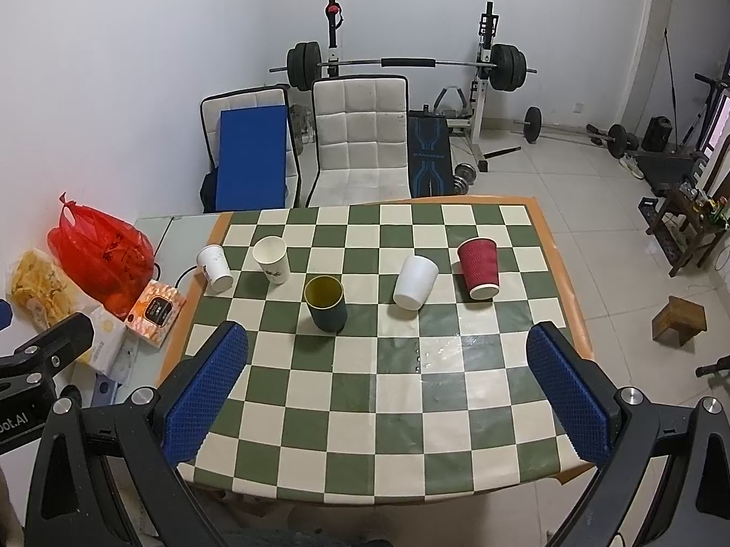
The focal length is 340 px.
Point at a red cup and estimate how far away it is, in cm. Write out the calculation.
Pixel: (479, 267)
Edge pixels: (475, 237), (484, 301)
Size in the image = √((484 - 475)² + (301 - 237)²) = 65 px
True size ≈ 13.3 cm
Distance from the camera = focal length × true size / size in the image = 340 × 13.3 / 65 = 69.6 cm
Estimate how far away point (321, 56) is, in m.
2.059
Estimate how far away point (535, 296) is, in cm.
67.7
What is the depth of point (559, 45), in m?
2.087
